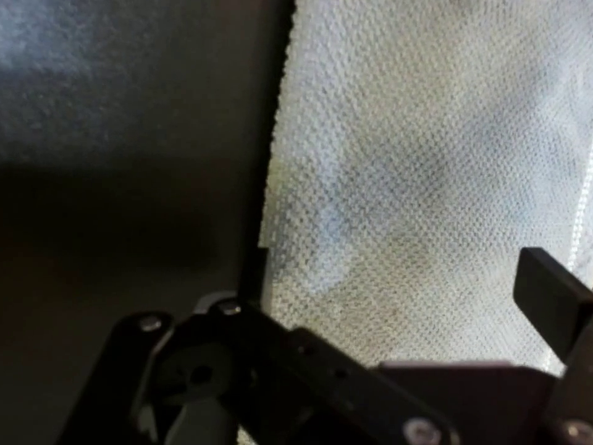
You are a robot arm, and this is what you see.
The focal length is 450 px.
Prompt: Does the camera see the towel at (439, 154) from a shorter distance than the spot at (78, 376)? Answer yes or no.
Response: No

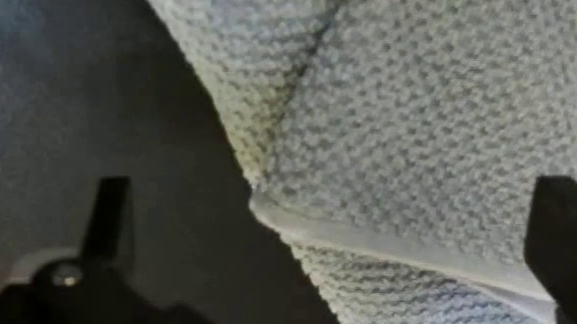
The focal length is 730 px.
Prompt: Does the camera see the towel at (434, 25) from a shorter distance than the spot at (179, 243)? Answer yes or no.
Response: Yes

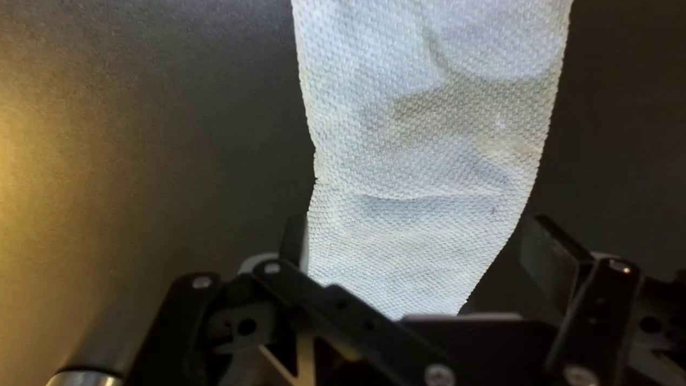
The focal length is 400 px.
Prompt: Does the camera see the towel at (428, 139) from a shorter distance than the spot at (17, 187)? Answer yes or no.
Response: Yes

